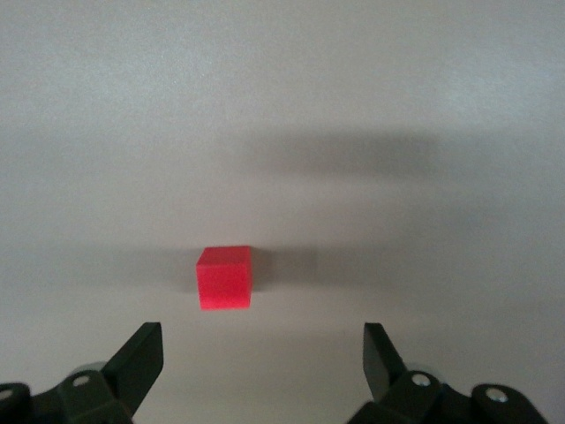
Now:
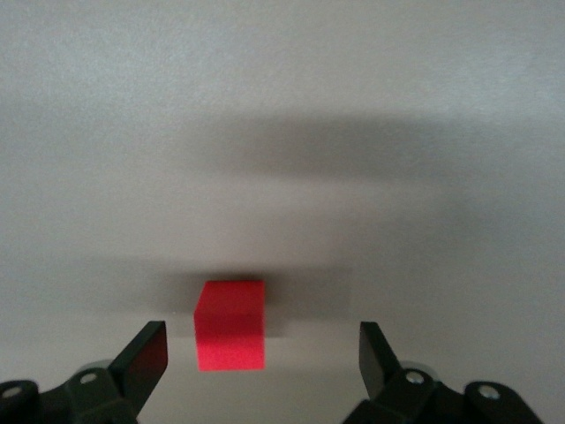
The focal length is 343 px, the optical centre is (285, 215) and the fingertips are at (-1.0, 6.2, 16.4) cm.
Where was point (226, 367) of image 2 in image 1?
[223, 306]
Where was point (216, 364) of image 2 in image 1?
[215, 304]
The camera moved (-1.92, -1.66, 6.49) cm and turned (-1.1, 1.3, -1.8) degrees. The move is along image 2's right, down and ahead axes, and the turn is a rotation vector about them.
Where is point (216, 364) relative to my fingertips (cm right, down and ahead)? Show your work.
Match in image 1: (215, 304)
Lens distortion: small
Corrected for the turn = (215, 304) rotated by (1.1, -1.3, 1.8) degrees = (205, 295)
Shift in y = 295 - 364 = -69 px
Pixels from centre = 295 - 215 = 80 px
Depth = (focal length * move down - pixels from centre * move ahead) / shift = (343 * (-1.66) - 80 * 6.49) / (-69) = (-569.38 - 519.2) / (-69) = -1088.58 / (-69) = 15.8 cm
Right of the camera = (x - centre x) * depth / focal length = (216 - 285) * 15.8 / 343 = -3.2 cm
Down from the camera = (y - centre y) * depth / focal length = (364 - 215) * 15.8 / 343 = 6.9 cm
Offset = (right, down, depth) - fingertips = (-3.2, 6.9, 15.8) - (-1.0, 6.2, 16.4) = (-2.2, 0.7, -0.6) cm
Is that point where the fingertips would close? maybe
